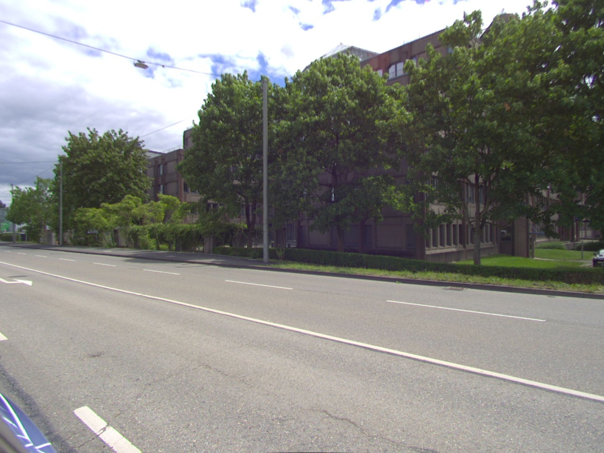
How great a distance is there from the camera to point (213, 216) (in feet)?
84.8

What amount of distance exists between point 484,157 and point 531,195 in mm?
2487

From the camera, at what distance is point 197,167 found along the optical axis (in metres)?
24.4

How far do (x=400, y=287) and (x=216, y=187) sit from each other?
15530 millimetres

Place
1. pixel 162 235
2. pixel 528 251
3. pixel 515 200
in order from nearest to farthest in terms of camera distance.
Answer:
pixel 515 200 < pixel 162 235 < pixel 528 251

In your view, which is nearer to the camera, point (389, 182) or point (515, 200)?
point (515, 200)

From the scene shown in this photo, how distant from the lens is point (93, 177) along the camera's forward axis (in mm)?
45432

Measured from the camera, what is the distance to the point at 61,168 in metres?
45.8

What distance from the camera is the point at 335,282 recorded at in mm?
12265

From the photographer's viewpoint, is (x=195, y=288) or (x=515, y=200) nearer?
(x=195, y=288)

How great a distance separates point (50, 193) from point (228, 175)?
41.1m

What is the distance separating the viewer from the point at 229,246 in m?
30.9

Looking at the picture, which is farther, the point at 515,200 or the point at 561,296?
the point at 515,200

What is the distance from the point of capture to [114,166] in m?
46.5

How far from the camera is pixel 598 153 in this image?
47.7 ft

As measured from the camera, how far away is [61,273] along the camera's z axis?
15.6 meters

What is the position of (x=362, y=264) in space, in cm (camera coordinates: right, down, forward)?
(326, 195, 2006)

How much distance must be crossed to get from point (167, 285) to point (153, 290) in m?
1.06

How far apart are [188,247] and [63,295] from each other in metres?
22.8

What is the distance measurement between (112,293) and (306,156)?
475 inches

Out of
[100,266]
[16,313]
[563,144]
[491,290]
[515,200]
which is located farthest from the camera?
[100,266]

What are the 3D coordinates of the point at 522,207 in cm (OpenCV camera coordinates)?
(913, -75, 1537)

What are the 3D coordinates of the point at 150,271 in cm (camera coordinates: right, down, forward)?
(-641, 187, 1613)
